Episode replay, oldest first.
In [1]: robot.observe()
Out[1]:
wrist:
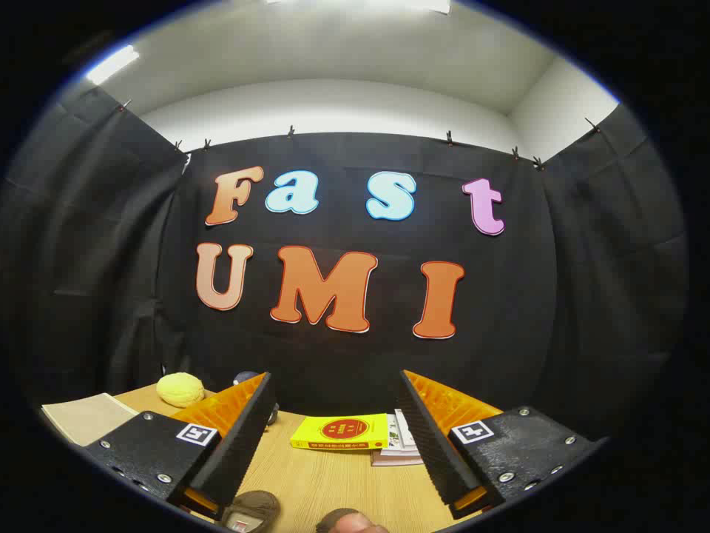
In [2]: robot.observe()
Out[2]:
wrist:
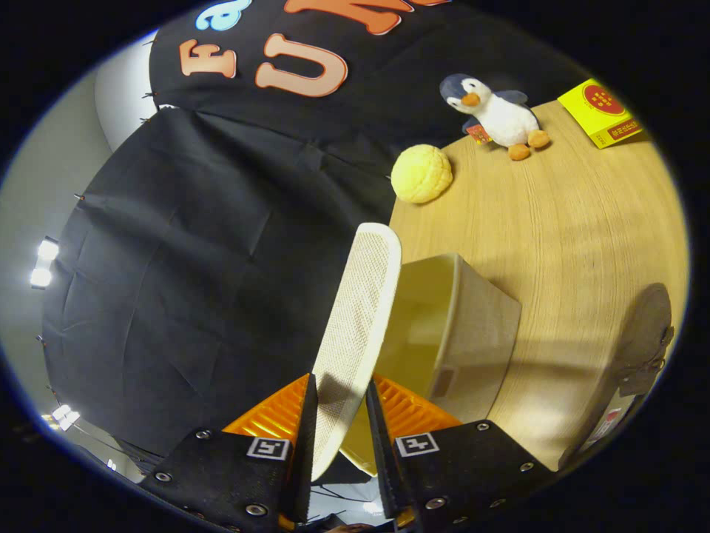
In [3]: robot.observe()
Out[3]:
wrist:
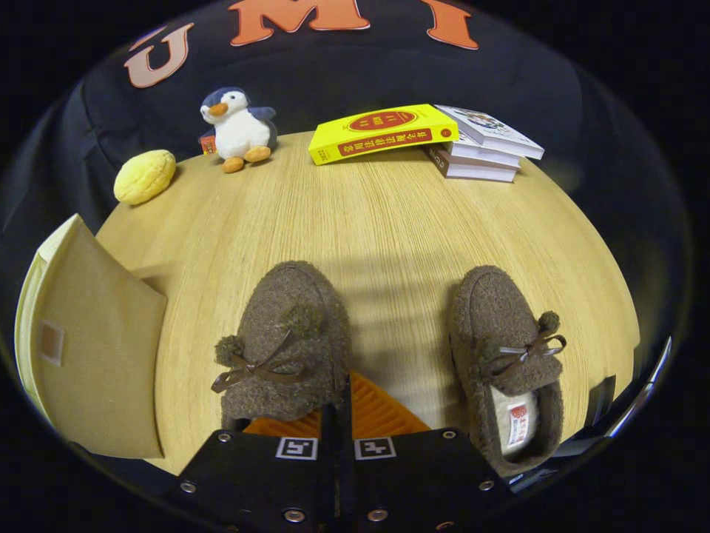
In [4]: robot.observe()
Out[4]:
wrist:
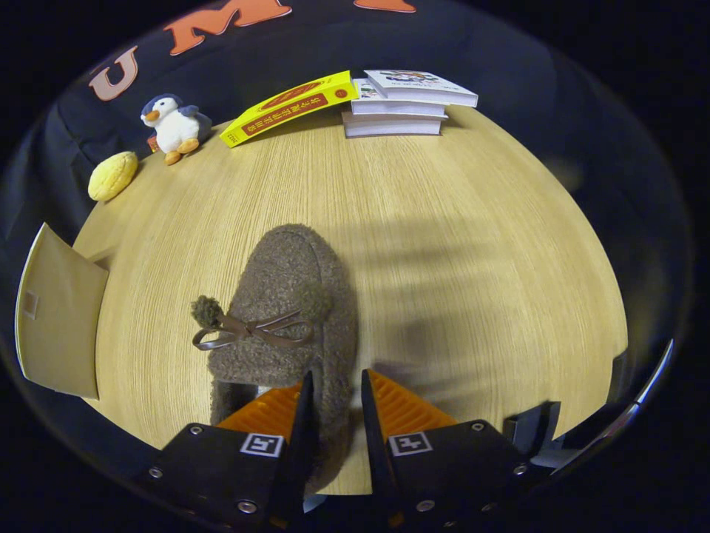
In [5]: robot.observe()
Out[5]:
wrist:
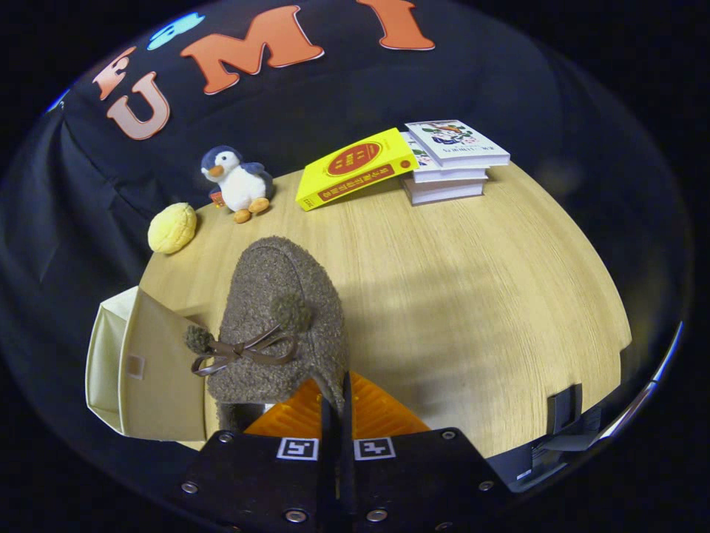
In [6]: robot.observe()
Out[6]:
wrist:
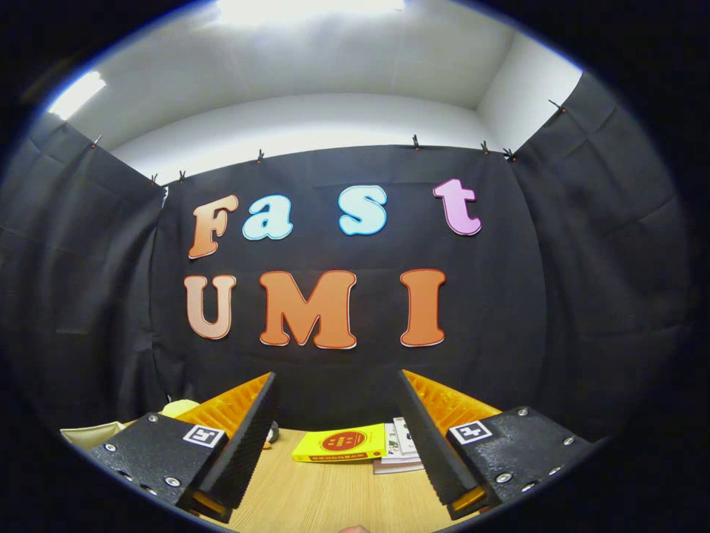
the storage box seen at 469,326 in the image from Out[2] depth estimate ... 19.5 cm
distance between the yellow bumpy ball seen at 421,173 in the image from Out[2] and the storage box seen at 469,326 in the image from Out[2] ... 41.7 cm
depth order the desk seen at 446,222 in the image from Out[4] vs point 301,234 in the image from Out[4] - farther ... the desk seen at 446,222 in the image from Out[4]
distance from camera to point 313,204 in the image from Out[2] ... 95.1 cm
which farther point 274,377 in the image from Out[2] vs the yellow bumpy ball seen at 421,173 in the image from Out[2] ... point 274,377 in the image from Out[2]
